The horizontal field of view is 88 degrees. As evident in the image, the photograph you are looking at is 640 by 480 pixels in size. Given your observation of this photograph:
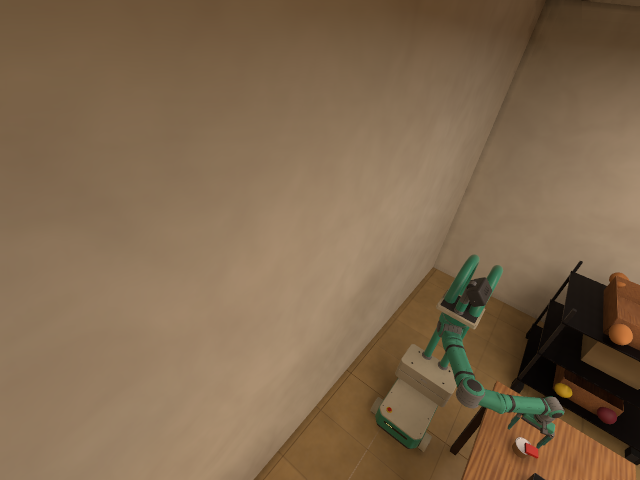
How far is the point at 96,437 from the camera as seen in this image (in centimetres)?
90.3

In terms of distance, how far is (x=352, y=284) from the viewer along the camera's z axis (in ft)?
6.83

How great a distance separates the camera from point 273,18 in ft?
2.50

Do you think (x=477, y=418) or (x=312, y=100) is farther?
(x=477, y=418)

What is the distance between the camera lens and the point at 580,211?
3.29m

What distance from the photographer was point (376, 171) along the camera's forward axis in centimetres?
160.8

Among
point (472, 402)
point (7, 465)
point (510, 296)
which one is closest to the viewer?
point (7, 465)

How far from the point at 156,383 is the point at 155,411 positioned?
131 mm

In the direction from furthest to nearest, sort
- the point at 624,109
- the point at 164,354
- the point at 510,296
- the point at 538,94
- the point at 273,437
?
the point at 510,296 > the point at 538,94 > the point at 624,109 > the point at 273,437 > the point at 164,354

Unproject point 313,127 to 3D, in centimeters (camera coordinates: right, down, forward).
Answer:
(-2.1, -35.9, 106.1)

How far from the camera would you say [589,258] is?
3395 mm

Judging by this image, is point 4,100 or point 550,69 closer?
point 4,100

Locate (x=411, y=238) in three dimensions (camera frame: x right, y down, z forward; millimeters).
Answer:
(769, -13, 2799)

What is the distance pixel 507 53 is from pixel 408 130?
5.408ft

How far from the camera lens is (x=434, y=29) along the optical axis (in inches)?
56.41

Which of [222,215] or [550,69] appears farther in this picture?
[550,69]

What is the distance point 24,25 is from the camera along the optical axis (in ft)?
1.49

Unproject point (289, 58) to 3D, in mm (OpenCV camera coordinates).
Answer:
(-78, -466, 854)

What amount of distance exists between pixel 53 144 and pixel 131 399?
74.0 centimetres

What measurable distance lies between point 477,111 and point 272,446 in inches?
115.48

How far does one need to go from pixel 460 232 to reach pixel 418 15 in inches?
127.71

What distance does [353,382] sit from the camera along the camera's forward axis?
9.645 ft

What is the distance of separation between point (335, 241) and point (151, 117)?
1.05 meters
